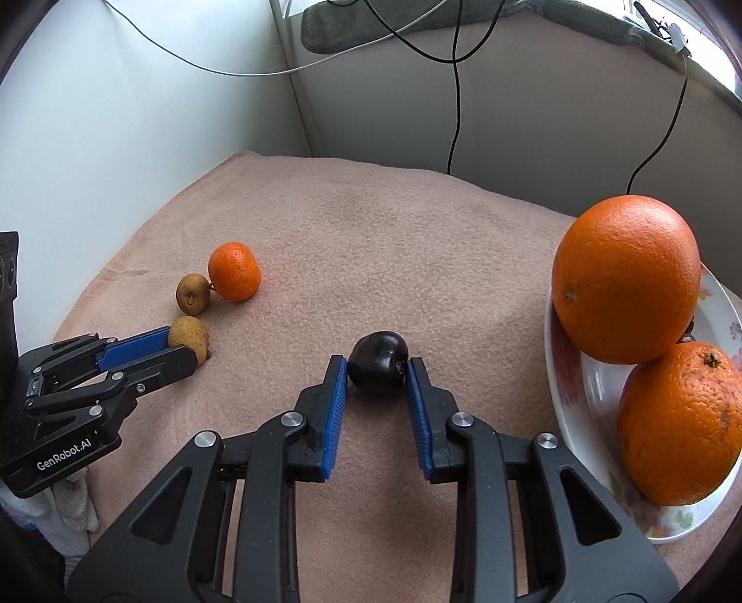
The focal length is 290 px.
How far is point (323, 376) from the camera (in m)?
0.13
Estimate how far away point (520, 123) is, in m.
0.25
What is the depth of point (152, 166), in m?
0.24
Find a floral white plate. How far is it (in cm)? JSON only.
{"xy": [585, 386], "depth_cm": 9.3}
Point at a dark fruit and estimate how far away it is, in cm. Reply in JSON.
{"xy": [377, 361], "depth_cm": 11.2}
